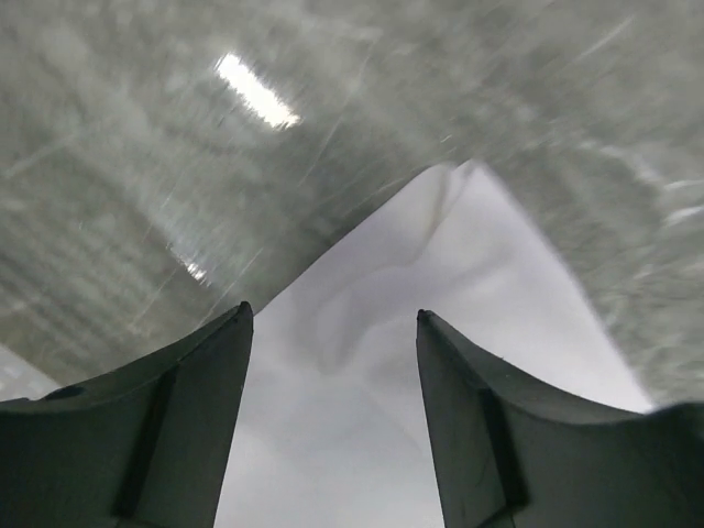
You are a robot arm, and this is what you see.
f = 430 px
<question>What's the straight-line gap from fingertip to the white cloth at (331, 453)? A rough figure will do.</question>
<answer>Around 106 mm to the white cloth at (331, 453).</answer>
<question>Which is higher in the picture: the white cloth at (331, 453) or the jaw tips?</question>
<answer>In the picture, the jaw tips appear higher than the white cloth at (331, 453).</answer>
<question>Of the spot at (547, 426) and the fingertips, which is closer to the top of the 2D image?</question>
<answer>The fingertips are nearer the top of the 2D image than the spot at (547, 426).</answer>
